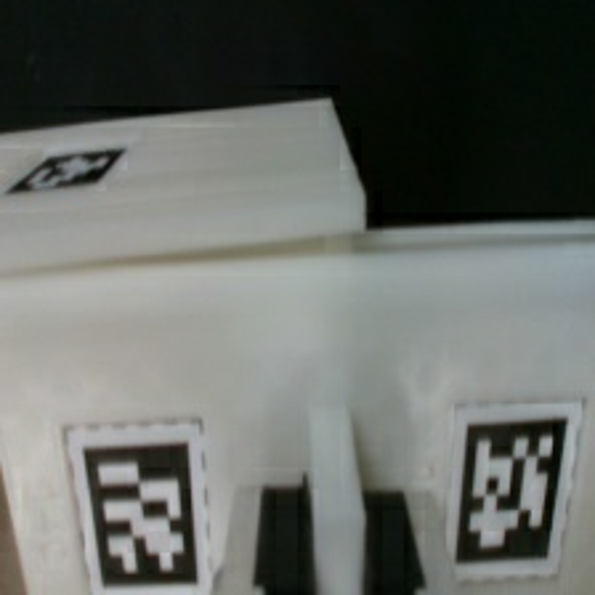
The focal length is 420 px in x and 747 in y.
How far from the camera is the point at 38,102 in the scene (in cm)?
11.9

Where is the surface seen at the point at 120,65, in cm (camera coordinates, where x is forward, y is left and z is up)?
(11.8, 5.1, 3.6)

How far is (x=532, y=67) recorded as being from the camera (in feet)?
0.40

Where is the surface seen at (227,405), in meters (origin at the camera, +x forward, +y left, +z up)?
(0.069, 0.012, -0.010)

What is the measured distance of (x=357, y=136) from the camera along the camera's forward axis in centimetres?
12.4

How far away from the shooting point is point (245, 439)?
7.1 cm

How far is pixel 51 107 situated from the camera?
0.394 feet

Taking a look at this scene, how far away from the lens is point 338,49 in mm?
119

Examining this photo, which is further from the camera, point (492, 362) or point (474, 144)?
point (474, 144)

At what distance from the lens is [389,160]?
0.13m

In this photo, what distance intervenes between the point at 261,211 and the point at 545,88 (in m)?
0.10

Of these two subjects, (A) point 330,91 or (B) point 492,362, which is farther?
(A) point 330,91

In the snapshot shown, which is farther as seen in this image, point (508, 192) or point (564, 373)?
point (508, 192)

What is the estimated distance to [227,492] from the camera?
0.239ft

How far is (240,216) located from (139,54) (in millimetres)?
69

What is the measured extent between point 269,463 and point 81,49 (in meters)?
0.09

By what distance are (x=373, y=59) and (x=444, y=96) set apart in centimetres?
2.2
